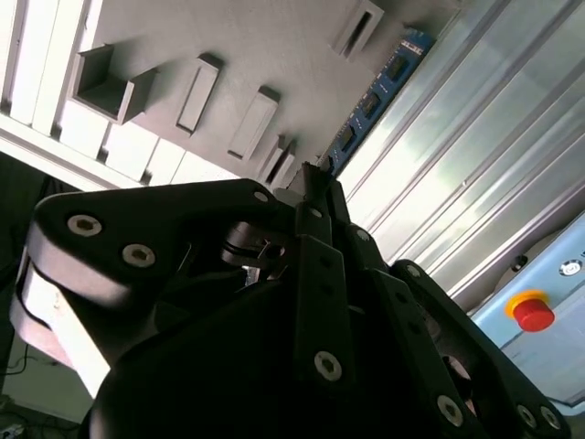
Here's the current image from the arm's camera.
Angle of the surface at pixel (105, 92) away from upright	8 degrees
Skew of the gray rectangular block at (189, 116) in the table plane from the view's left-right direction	62 degrees
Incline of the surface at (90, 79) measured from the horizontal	86 degrees
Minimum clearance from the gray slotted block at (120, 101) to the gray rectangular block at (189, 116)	0.02 m
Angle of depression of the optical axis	57 degrees
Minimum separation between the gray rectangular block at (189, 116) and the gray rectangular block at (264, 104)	0.03 m
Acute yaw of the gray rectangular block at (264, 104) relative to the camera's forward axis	28 degrees
